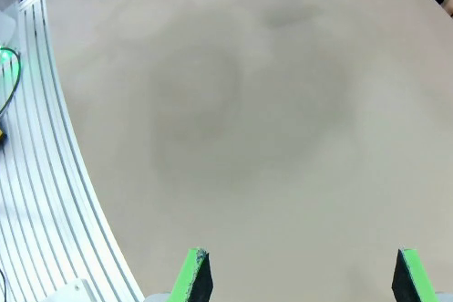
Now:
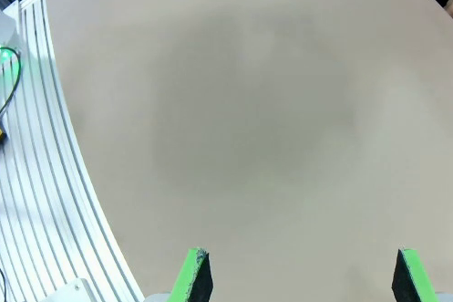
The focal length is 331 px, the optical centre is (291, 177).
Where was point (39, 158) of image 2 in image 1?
[39, 158]
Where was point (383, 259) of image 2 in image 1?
[383, 258]
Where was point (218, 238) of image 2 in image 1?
[217, 238]
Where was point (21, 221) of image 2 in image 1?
[21, 221]
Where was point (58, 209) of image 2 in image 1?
[58, 209]
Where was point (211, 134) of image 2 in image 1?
[211, 134]
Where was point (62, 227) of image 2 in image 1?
[62, 227]
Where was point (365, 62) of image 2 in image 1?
[363, 62]
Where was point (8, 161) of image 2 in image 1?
[8, 161]
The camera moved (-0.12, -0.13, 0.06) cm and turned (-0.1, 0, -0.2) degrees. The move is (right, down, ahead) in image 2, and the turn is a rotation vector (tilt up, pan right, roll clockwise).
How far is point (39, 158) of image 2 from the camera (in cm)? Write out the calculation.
Match in image 1: (39, 158)
Lens distortion: too large to triangulate
Estimated depth ≈ 52.2 cm
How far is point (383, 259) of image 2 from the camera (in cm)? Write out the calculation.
Match in image 1: (383, 258)
Lens distortion: too large to triangulate
Estimated depth ≈ 36.8 cm
